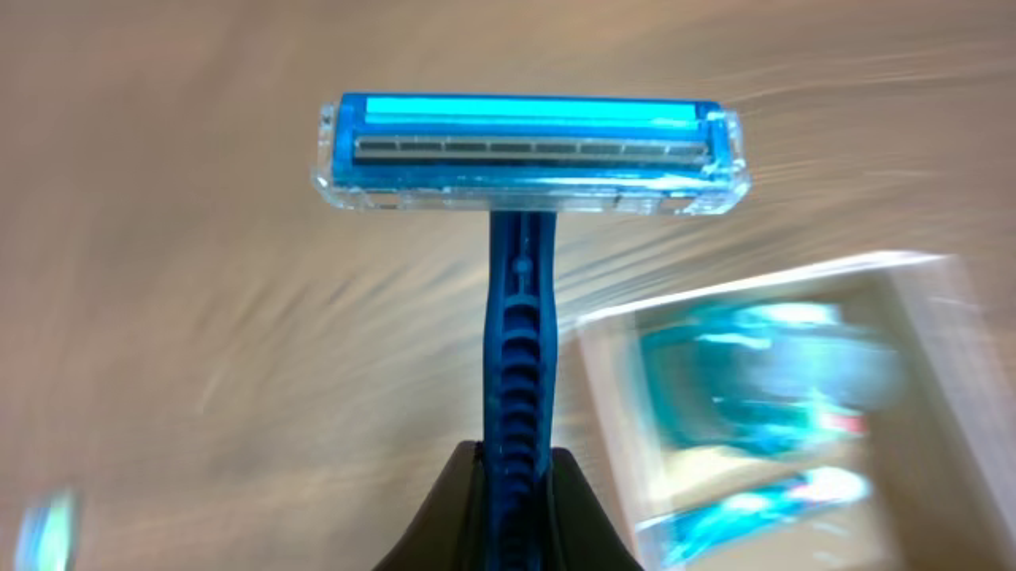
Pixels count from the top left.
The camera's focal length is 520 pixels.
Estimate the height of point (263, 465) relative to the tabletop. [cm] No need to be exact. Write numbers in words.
Zero centimetres

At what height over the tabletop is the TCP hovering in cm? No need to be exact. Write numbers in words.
Twenty-five centimetres

